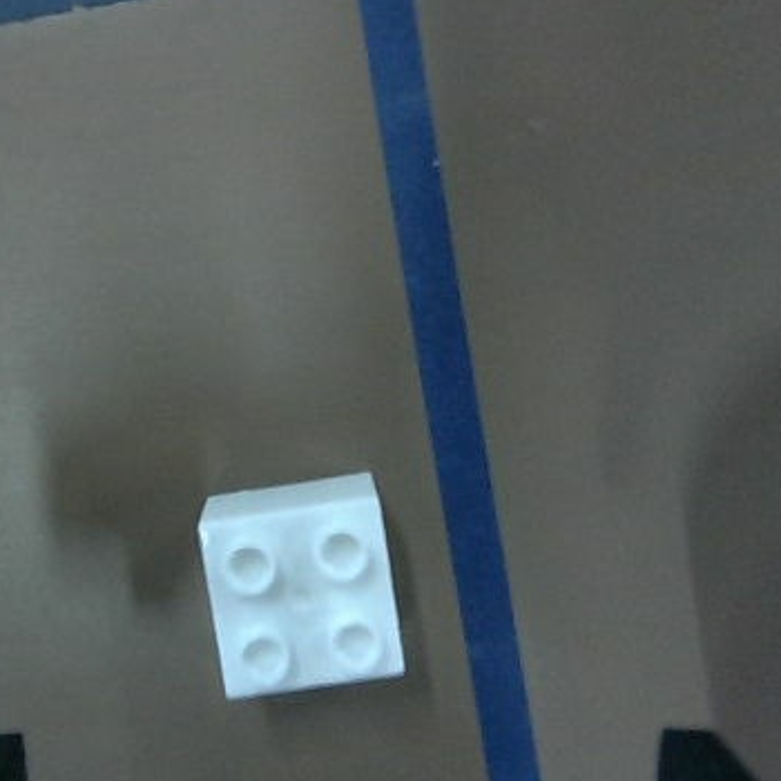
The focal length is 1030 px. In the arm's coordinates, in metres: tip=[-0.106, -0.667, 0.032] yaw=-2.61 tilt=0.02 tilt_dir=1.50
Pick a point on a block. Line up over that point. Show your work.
Block: at (293, 556)
Where the gripper would land: (339, 695)
Error right in the picture ~ -0.008 m
Error up in the picture ~ 0.023 m
Picture right, in the arm's axes = (cos(yaw), sin(yaw)) = (cos(-2.61), sin(-2.61)) = (-0.862, -0.507)
Picture up, in the arm's axes = (-sin(yaw), cos(yaw)) = (0.507, -0.862)
Move = error right * picture right + error up * picture up = -0.008 * (-0.862, -0.507) + 0.023 * (0.507, -0.862) = (0.019, -0.016) m
Target = tip + move = (-0.106, -0.667) + (0.019, -0.016) = (-0.087, -0.683) m
Distance to move = sqrt(0.019**2 + (-0.016)**2) = 0.025 m
Lined up already (within 0.02 m)? 0.025 >= 0.02, so no
